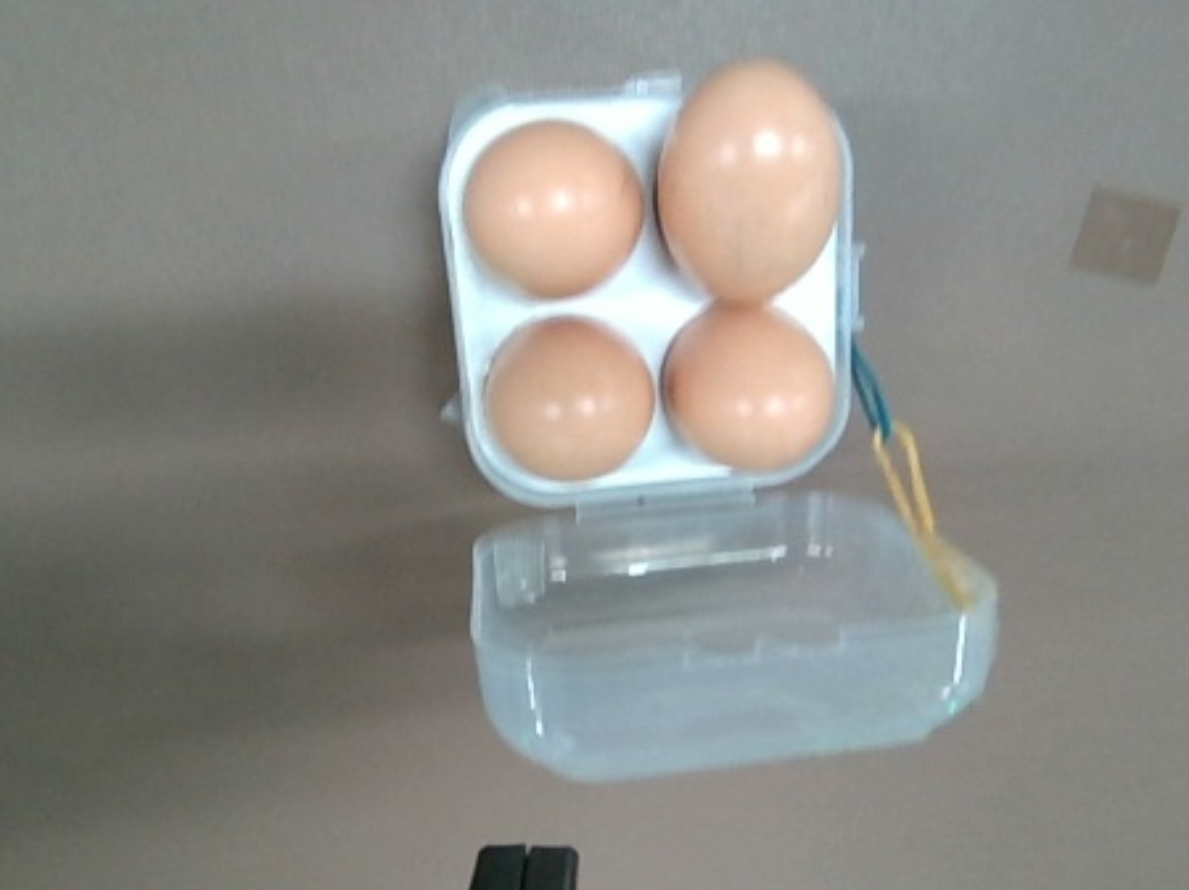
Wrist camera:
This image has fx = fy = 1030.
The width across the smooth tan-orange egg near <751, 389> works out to 4.2 centimeters.
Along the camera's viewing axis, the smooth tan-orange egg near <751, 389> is 24.6 centimeters out.
